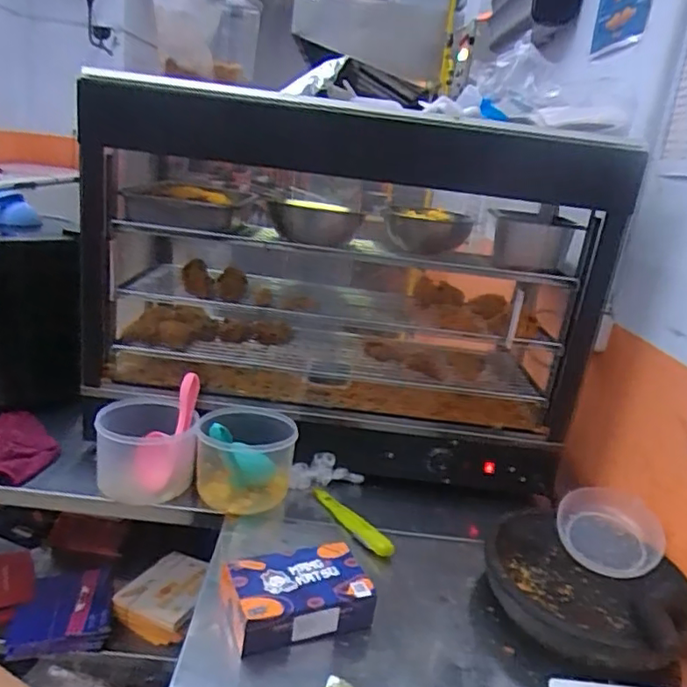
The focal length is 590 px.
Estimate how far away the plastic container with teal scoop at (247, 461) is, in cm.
104.3
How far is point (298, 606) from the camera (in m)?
0.756
